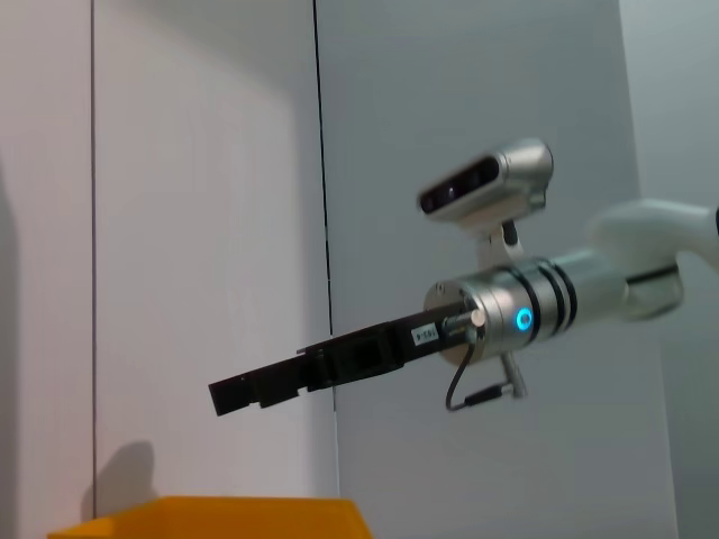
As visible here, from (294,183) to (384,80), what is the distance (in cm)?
19.5

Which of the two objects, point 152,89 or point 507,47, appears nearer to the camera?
point 152,89

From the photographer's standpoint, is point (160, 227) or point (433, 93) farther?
point (433, 93)

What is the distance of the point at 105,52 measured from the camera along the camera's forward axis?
0.615m

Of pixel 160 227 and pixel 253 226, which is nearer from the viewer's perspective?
pixel 160 227

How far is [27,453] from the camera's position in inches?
19.80

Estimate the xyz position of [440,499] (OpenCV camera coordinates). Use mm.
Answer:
(109, 278, 840)

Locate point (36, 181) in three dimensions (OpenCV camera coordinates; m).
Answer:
(-0.244, -0.070, 0.535)

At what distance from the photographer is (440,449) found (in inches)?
33.33

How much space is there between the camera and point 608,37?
81.6cm

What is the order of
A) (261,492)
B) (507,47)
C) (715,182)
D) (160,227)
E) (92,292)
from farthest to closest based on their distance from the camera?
(715,182) > (507,47) > (261,492) > (160,227) > (92,292)

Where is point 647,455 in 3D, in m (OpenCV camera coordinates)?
(0.322, 0.200, 0.754)

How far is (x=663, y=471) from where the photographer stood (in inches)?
29.39

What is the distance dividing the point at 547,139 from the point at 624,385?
301mm

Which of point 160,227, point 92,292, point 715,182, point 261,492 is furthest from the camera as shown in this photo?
point 715,182

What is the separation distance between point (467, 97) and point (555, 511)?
512 mm

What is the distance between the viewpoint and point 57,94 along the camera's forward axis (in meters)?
0.563

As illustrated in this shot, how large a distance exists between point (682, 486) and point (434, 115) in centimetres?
114.8

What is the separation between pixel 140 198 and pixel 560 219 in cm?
47.7

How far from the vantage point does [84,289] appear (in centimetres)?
56.5

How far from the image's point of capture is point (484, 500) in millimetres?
819

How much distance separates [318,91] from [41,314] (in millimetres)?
562

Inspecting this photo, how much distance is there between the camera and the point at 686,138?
6.435 ft
